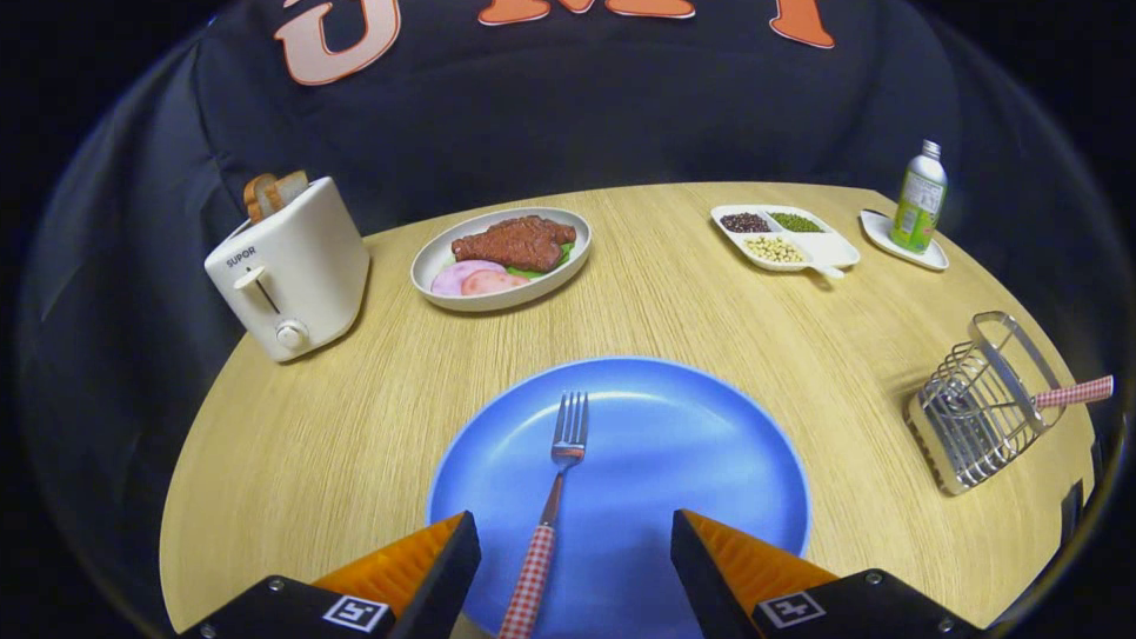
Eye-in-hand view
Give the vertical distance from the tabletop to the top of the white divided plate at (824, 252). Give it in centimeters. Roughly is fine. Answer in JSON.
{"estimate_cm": 2}

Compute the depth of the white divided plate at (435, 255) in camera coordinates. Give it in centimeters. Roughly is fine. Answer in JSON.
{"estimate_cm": 40}

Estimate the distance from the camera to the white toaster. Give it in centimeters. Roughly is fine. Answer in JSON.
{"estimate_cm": 28}

